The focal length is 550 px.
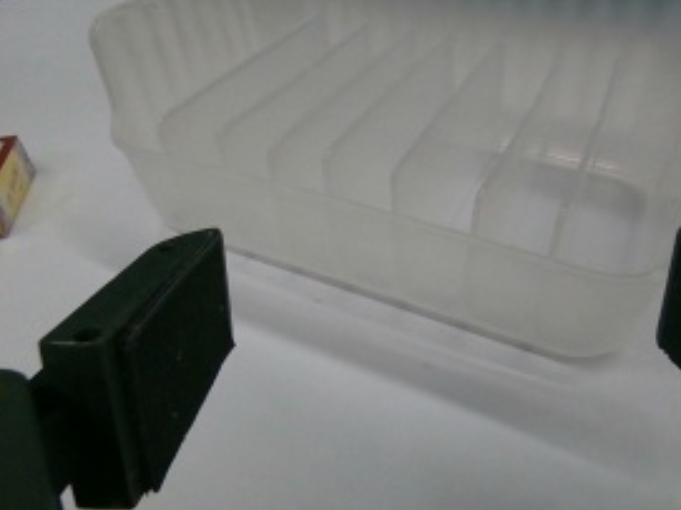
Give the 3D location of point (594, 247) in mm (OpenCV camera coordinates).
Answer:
(113, -3, 232)

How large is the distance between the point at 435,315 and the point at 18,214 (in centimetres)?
21.5

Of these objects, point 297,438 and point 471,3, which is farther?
point 471,3

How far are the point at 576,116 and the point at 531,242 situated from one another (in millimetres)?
73

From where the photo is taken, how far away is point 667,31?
216 millimetres

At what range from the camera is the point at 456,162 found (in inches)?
9.85

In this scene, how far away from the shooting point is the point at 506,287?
17.6 centimetres

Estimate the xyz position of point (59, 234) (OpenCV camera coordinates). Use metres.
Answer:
(-0.133, -0.010, 0.274)

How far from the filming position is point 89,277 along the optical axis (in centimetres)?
25.0

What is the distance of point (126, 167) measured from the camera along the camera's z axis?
31.1 cm

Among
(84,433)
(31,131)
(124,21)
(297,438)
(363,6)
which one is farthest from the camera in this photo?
(31,131)

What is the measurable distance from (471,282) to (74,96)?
1.052 ft

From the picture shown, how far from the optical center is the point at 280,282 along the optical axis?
0.236 meters

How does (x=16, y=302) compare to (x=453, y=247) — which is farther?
(x=16, y=302)

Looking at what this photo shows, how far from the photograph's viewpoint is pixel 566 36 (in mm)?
238

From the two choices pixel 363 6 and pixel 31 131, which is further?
pixel 31 131

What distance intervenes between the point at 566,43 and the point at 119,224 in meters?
0.229

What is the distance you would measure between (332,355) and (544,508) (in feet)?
0.288

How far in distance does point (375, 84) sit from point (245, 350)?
13.7cm

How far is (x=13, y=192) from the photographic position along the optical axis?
287 millimetres

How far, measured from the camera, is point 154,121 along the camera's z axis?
0.254 m

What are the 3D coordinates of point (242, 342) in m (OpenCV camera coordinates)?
(-0.037, 0.033, 0.215)

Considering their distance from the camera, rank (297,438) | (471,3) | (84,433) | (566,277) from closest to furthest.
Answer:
(84,433) < (566,277) < (297,438) < (471,3)
